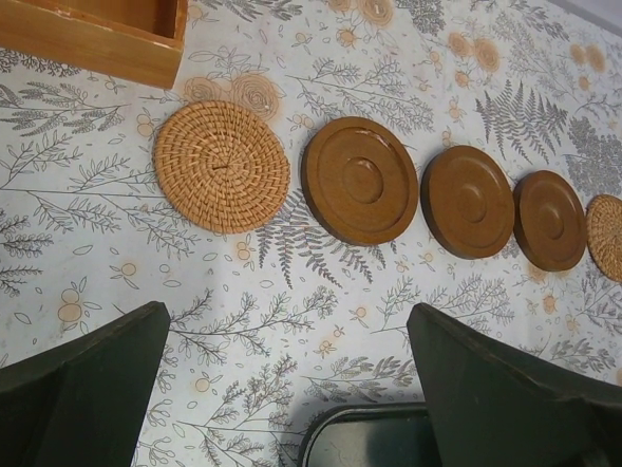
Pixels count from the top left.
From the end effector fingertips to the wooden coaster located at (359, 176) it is 22.0cm.
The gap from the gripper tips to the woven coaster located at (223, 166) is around 17.5cm.
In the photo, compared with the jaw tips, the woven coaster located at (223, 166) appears higher.
